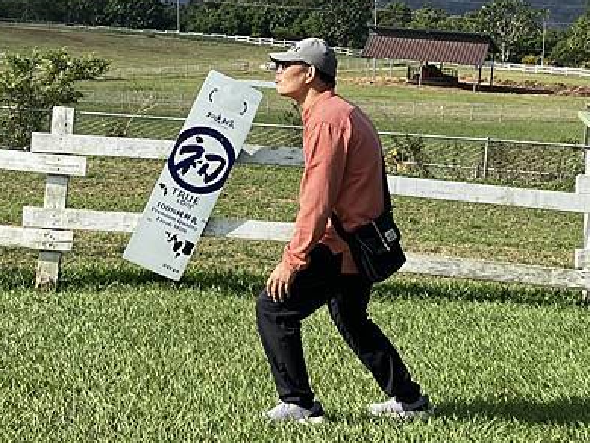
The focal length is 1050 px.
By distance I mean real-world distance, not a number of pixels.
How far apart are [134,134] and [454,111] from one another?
22.6m

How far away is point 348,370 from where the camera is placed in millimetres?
6043

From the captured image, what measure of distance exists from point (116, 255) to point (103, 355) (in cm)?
447

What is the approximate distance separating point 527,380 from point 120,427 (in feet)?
7.94

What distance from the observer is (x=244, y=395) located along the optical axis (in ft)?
17.8

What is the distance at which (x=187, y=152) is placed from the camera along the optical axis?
7.68m

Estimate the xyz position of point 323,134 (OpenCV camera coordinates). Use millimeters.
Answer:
(126, -381, 4559)

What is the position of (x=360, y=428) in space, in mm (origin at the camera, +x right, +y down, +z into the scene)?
(305, 969, 4949)

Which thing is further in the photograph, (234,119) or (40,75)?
(40,75)

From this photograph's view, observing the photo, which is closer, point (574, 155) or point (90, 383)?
point (90, 383)

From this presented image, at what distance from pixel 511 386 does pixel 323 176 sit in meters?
2.04

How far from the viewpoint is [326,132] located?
456cm

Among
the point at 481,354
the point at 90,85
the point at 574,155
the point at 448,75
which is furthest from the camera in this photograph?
the point at 448,75

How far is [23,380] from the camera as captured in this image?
548 cm

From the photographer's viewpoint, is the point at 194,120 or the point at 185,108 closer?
the point at 194,120

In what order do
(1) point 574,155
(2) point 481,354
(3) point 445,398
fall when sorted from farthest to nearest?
(1) point 574,155 > (2) point 481,354 > (3) point 445,398

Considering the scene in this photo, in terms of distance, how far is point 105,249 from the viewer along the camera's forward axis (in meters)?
10.8

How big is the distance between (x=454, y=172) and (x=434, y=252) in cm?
1123

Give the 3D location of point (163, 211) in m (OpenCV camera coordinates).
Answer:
(-0.98, -0.07, 7.72)

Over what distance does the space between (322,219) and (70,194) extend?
40.4ft

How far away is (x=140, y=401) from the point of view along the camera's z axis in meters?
5.24

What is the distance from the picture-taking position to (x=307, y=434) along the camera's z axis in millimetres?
4810

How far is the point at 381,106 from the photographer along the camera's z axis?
49.1m
